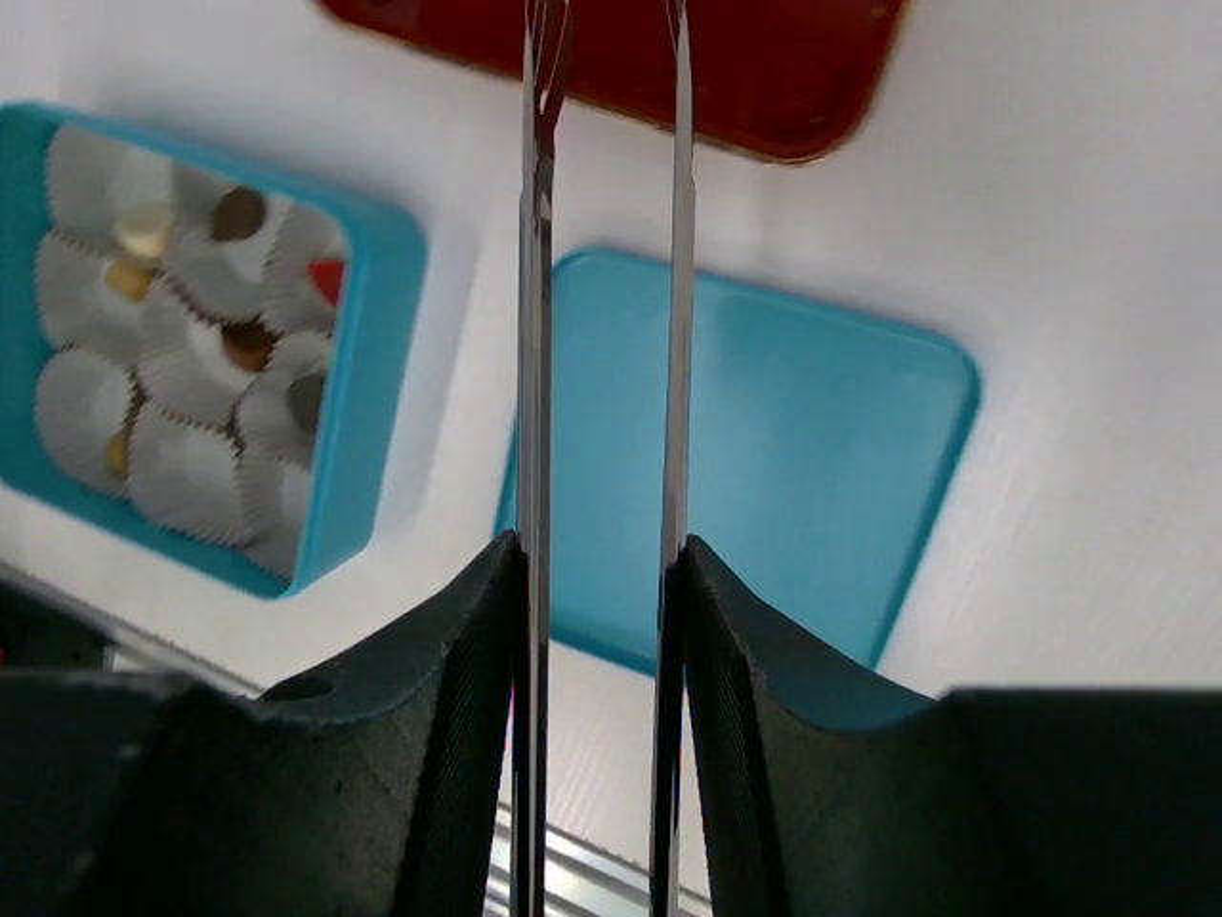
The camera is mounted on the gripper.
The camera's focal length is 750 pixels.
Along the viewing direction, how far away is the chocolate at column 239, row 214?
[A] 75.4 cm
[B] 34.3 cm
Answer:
[B]
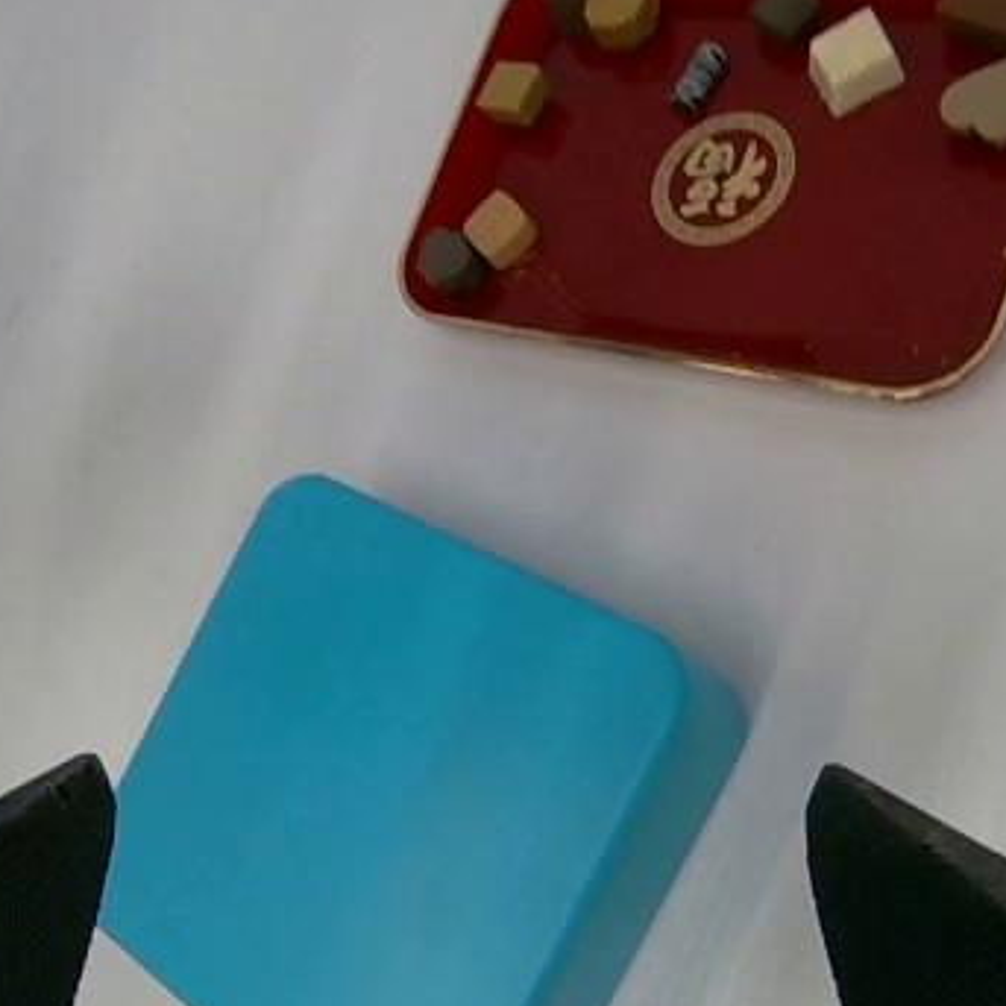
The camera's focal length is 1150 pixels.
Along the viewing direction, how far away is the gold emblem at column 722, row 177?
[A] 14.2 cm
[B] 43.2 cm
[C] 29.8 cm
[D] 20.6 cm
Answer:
[B]
